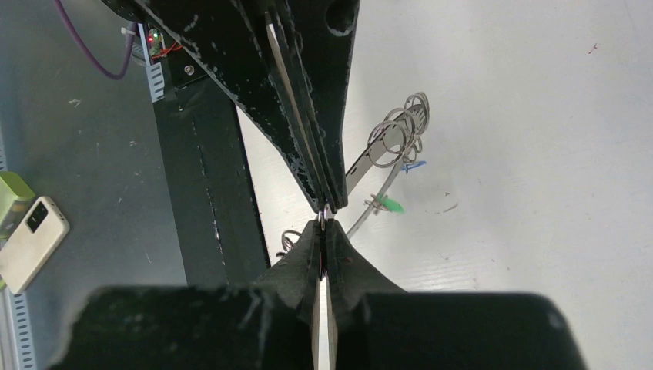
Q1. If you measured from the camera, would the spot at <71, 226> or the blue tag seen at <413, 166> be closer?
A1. The blue tag seen at <413, 166>

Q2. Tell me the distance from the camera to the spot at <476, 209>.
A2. 36.5 cm

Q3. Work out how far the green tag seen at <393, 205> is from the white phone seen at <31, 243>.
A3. 59.7 cm

